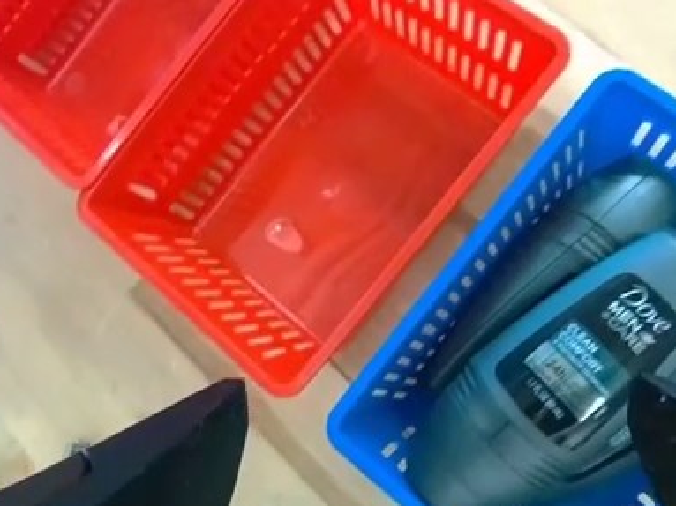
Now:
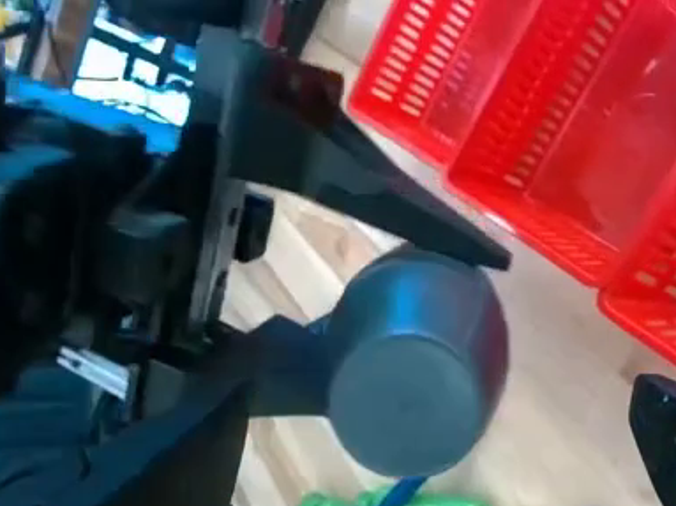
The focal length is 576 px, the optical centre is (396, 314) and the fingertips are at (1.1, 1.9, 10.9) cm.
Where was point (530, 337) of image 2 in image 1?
[44, 252]
